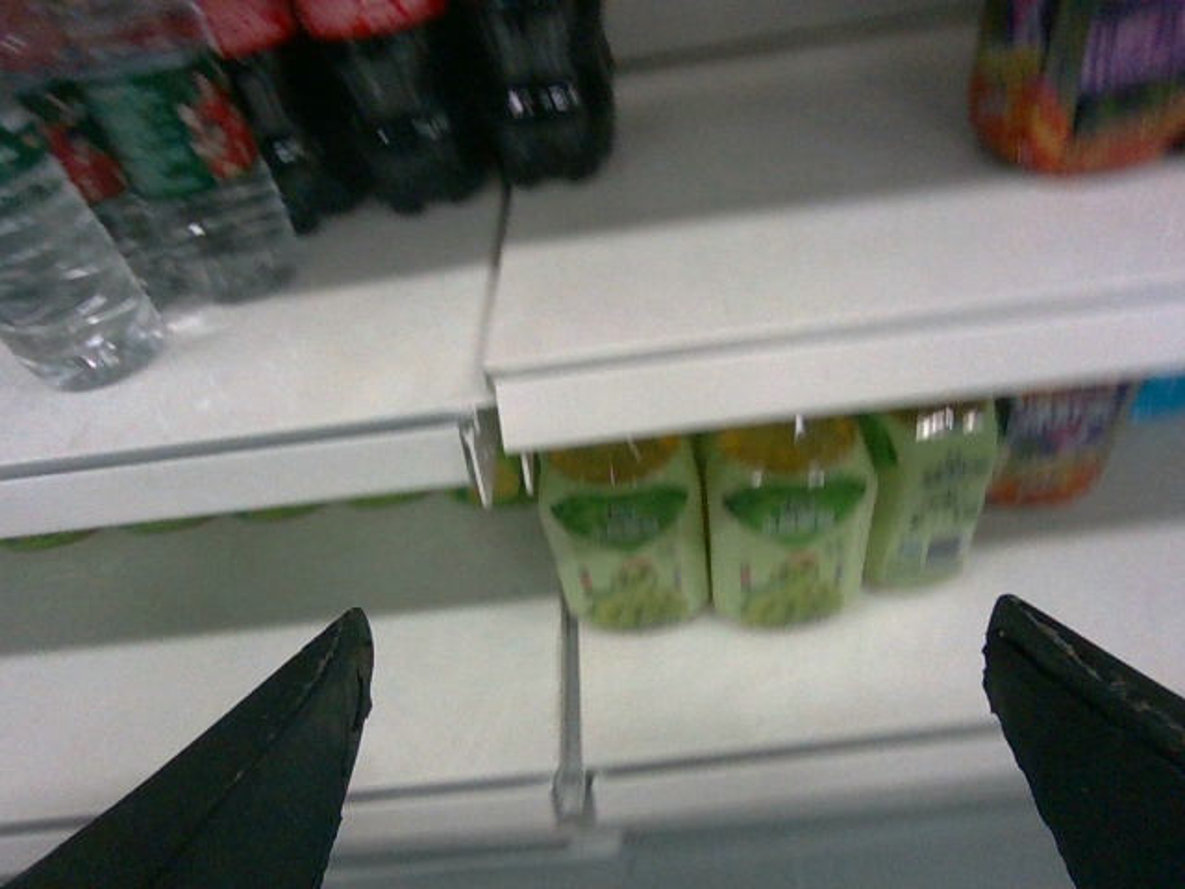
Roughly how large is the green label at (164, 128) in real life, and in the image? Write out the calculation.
Actual span ≈ 5.7 cm
Edges: (116, 150), (232, 99)
Apparent span = √((232 - 116)² + (150 - 99)²) = 127 px
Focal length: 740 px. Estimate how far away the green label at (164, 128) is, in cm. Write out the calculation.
Distance from the camera = focal length · actual span / apparent span = 740 · 5.7 / 127 = 33.2 cm
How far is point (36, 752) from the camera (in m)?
0.51
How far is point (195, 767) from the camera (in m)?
0.07
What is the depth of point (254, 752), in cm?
7.1
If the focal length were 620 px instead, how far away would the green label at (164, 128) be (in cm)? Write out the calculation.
Distance from the camera = focal length · actual span / apparent span = 620 · 5.7 / 127 = 27.8 cm
